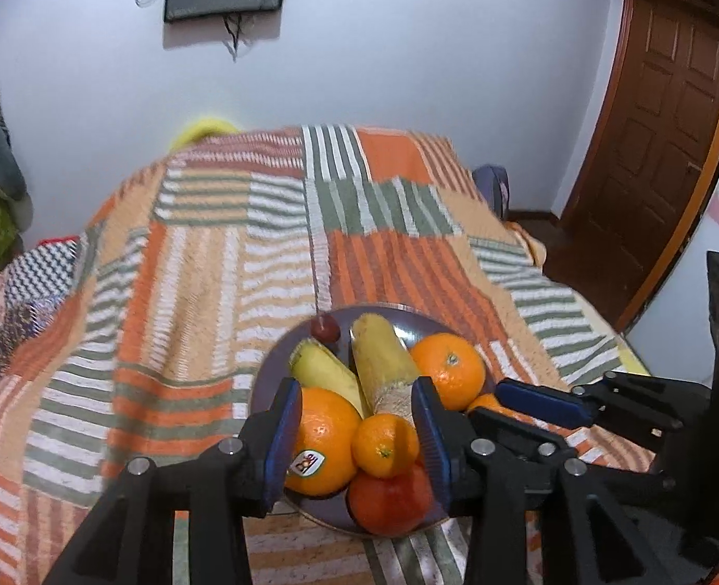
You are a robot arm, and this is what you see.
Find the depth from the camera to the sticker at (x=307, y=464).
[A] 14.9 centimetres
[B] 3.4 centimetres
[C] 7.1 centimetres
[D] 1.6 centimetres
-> A
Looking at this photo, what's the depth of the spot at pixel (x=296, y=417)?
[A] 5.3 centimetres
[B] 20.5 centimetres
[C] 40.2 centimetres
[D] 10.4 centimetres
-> D
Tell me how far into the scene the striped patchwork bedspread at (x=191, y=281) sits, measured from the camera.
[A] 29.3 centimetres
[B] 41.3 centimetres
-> A
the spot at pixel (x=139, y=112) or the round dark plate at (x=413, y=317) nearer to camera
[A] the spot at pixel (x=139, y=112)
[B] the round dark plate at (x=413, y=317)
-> B
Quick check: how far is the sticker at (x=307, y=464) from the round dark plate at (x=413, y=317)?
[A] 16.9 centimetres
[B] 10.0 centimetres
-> A
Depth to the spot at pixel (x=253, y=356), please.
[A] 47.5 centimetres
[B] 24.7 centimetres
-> B
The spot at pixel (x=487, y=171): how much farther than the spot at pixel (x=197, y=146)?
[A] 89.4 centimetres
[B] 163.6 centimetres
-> A
